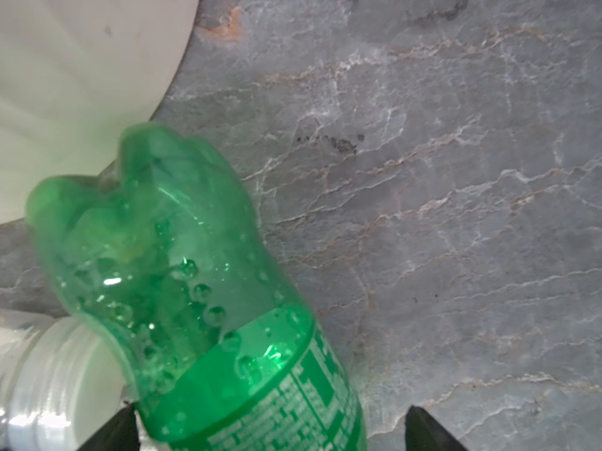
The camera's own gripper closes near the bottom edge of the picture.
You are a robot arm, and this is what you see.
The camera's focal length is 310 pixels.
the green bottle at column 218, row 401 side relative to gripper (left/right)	Left.
